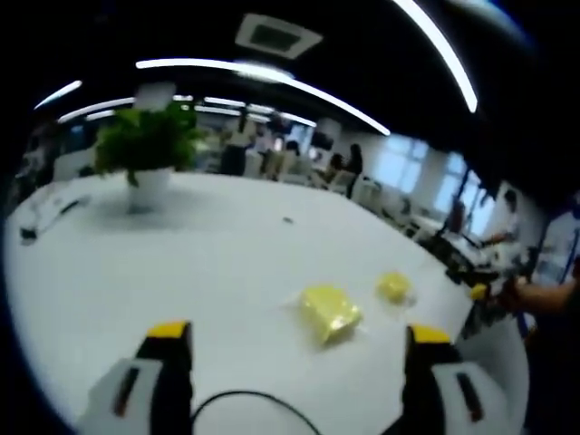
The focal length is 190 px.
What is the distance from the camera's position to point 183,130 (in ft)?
1.316

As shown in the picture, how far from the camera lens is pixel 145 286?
22.5 centimetres

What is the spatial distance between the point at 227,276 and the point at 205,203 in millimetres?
359

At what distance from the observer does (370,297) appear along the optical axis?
1.254 ft

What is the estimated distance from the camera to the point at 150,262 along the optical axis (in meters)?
0.274

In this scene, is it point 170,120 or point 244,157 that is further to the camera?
point 244,157

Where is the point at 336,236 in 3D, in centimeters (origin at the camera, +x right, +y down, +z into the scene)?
(12.9, 0.7, 63.5)

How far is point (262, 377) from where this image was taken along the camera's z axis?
0.179 m

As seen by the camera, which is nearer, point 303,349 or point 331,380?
point 331,380

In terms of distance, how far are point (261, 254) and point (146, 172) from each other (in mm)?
377

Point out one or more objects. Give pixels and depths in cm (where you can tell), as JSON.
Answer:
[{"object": "round block", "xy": [393, 286], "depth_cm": 37.9}, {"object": "thin black cable", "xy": [241, 392]}]

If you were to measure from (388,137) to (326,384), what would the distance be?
5633 millimetres

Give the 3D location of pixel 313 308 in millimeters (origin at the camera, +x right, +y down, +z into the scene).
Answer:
(21, 108, 263)

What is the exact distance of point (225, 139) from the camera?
235.4 centimetres

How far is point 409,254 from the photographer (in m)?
0.702

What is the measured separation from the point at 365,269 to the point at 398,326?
19.8cm

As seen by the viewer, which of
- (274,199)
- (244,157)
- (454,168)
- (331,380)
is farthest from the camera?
(454,168)

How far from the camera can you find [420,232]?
77.20 inches
